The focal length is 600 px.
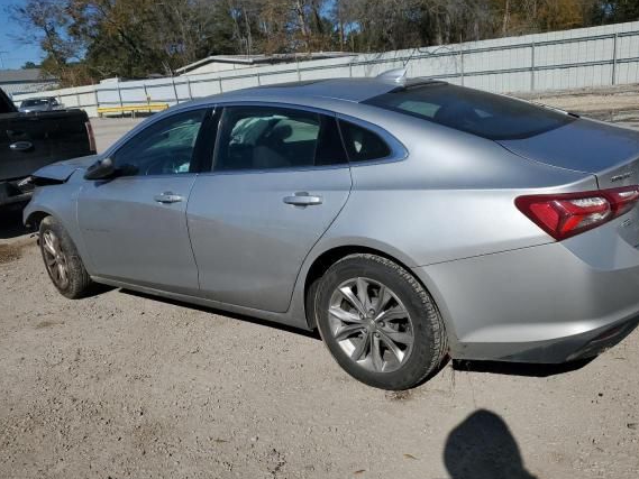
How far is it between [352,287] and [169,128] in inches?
74.1

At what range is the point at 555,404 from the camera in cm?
293

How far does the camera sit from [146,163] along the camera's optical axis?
13.8 feet

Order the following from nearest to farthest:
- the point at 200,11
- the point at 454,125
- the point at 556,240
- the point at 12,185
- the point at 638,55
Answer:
the point at 556,240 → the point at 454,125 → the point at 12,185 → the point at 638,55 → the point at 200,11

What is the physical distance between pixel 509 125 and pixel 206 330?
245 centimetres

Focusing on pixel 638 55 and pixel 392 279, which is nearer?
pixel 392 279

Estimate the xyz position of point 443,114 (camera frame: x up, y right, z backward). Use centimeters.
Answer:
(66, 66, -315)

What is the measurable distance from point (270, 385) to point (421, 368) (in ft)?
3.07

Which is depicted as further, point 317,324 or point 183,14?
point 183,14

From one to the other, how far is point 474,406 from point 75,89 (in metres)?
45.4

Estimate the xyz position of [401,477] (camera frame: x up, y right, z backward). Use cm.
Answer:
(-103, 36, -258)

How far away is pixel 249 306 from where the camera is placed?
3663 millimetres

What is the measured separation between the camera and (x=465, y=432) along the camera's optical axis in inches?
111

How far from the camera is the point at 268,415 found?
314 centimetres

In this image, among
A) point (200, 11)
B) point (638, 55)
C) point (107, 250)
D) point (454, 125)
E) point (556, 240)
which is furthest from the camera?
point (200, 11)

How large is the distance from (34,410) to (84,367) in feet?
1.55

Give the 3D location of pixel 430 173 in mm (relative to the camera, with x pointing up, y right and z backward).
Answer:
(314, 528, -2819)

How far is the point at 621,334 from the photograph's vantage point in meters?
2.71

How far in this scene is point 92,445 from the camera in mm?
3050

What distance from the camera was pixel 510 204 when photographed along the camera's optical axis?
2579 mm

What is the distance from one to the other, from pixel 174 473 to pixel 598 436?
6.35ft

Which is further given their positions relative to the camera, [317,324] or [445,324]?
[317,324]

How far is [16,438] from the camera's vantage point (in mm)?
3198
